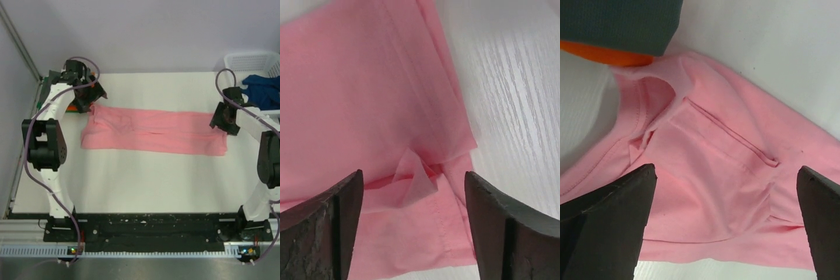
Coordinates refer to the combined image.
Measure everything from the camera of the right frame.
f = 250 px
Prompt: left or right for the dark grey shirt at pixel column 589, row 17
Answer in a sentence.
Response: To reach the dark grey shirt at pixel column 589, row 17, the hand has to go left.

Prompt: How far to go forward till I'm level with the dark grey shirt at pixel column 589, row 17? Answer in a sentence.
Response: The gripper's remaining advance to be level with the dark grey shirt at pixel column 589, row 17 is 0.038 m.

